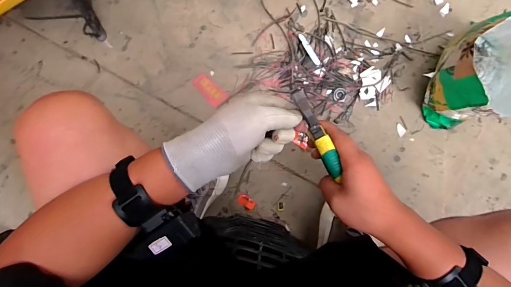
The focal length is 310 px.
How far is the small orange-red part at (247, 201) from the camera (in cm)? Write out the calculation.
Endpoints: (238, 195), (254, 208)
Physical size: about 5.4 cm
Apparent size = sqrt((254 - 238)^2 + (208 - 195)^2) = 21 px
Distance = focal length * physical size / apparent size = 310 * 5.4 / 21 = 79.7 cm
